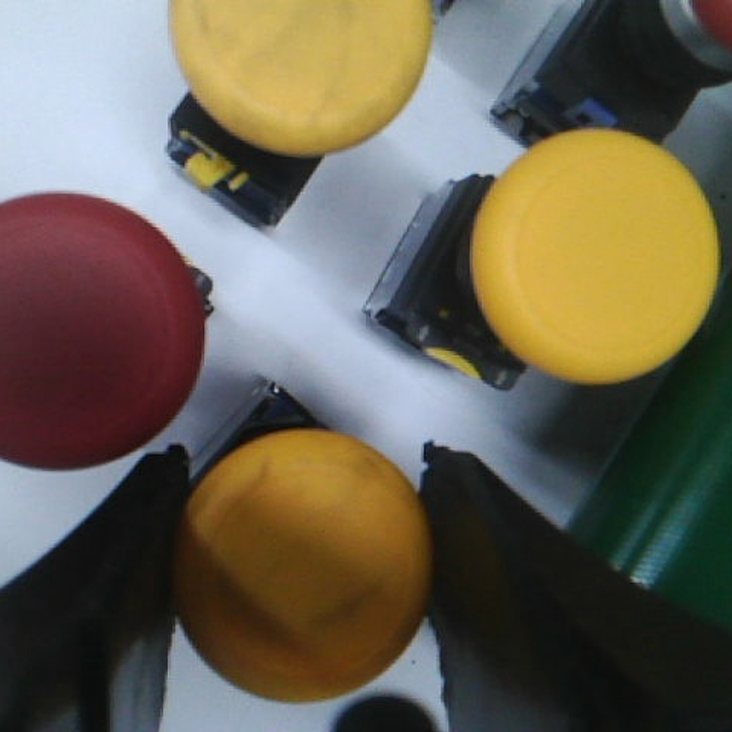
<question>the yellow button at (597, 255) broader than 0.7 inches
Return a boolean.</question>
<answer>true</answer>
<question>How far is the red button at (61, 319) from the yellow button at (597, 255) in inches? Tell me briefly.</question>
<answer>Roughly 3.0 inches in a straight line.</answer>
